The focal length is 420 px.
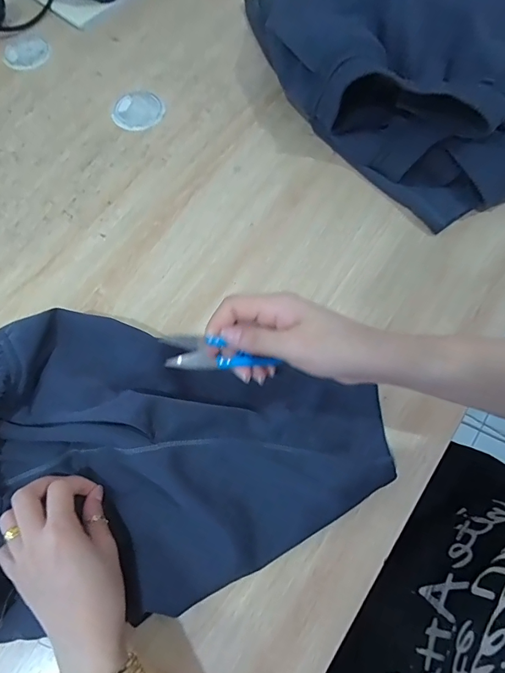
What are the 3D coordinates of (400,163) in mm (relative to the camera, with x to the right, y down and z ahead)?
(156, -185, 515)

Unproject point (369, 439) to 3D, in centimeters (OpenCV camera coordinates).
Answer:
(9.8, 9.3, 37.3)

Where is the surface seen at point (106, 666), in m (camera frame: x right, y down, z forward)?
(-0.092, 0.210, 0.233)

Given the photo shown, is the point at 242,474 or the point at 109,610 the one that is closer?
the point at 109,610

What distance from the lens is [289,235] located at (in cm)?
48.6

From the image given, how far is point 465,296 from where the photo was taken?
0.47 metres

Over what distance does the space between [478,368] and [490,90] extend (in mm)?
291

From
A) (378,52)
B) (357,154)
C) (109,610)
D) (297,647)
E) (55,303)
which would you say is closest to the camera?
(109,610)

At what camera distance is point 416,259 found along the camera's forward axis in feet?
1.59

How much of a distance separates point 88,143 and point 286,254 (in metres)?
0.28

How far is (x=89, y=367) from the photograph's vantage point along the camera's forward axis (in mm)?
357

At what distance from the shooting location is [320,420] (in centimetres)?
37.6

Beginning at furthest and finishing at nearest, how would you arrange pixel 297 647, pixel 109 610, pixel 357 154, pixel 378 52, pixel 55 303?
pixel 357 154, pixel 378 52, pixel 55 303, pixel 297 647, pixel 109 610

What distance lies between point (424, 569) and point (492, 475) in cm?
14.6

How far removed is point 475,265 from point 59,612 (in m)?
0.50

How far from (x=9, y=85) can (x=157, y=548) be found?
61.0 cm

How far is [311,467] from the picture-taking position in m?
0.35

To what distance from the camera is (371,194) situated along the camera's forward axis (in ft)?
1.70

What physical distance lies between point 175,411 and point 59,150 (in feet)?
1.24

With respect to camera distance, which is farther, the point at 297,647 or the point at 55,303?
the point at 55,303

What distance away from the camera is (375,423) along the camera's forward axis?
1.262 ft

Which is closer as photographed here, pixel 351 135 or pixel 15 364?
pixel 15 364

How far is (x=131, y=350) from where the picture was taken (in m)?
0.38
